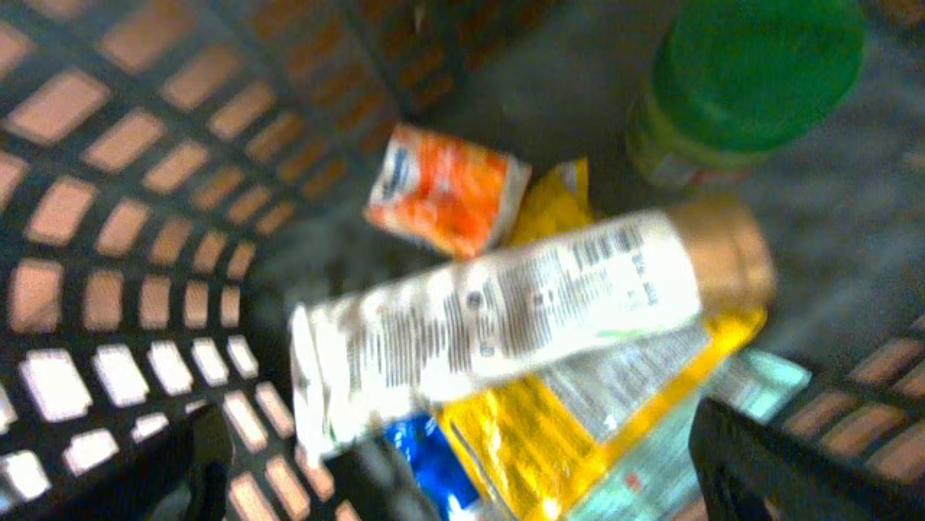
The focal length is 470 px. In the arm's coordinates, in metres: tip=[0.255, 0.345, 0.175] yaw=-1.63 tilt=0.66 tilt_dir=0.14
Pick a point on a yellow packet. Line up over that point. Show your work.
Yellow packet: at (541, 433)
Spot straight below the gripper: (498, 389)
Error right in the image ≈ 0.018 m
Error up in the image ≈ -0.020 m
Image right, in the arm's axes = (cos(yaw), sin(yaw)) = (cos(-1.63), sin(-1.63)) = (-0.059, -0.998)
Image up, in the arm's axes = (-sin(yaw), cos(yaw)) = (0.998, -0.059)
Move = error right * image right + error up * image up = 0.018 * (-0.059, -0.998) + (-0.020) * (0.998, -0.059) = (-0.021, -0.017) m
Goal = tip + move = (0.255, 0.345) + (-0.021, -0.017) = (0.234, 0.328) m
Distance to move = sqrt((-0.021)^2 + (-0.017)^2) = 0.027 m
Lined up before the move (within 0.02 m)? 0.027 >= 0.02, so no
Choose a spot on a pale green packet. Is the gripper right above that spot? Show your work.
Pale green packet: at (646, 486)
Spot straight below the gripper: (498, 389)
Error right in the image ≈ 0.062 m
Error up in the image ≈ -0.040 m
Image right, in the arm's axes = (cos(yaw), sin(yaw)) = (cos(-1.63), sin(-1.63)) = (-0.059, -0.998)
Image up, in the arm's axes = (-sin(yaw), cos(yaw)) = (0.998, -0.059)
Move = error right * image right + error up * image up = 0.062 * (-0.059, -0.998) + (-0.040) * (0.998, -0.059) = (-0.044, -0.060) m
Goal = tip + move = (0.255, 0.345) + (-0.044, -0.060) = (0.211, 0.285) m
Distance to move = sqrt((-0.044)^2 + (-0.060)^2) = 0.074 m
Lined up (within 0.02 m)? 0.074 >= 0.02, so no
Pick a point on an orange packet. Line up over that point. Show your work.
Orange packet: at (451, 185)
Spot straight below the gripper: (498, 389)
Error right in the image ≈ -0.023 m
Error up in the image ≈ 0.093 m
Image right, in the arm's axes = (cos(yaw), sin(yaw)) = (cos(-1.63), sin(-1.63)) = (-0.059, -0.998)
Image up, in the arm's axes = (-sin(yaw), cos(yaw)) = (0.998, -0.059)
Move = error right * image right + error up * image up = -0.023 * (-0.059, -0.998) + 0.093 * (0.998, -0.059) = (0.094, 0.017) m
Goal = tip + move = (0.255, 0.345) + (0.094, 0.017) = (0.349, 0.362) m
Distance to move = sqrt(0.094^2 + 0.017^2) = 0.096 m
Lined up before the move (within 0.02 m)? 0.096 >= 0.02, so no
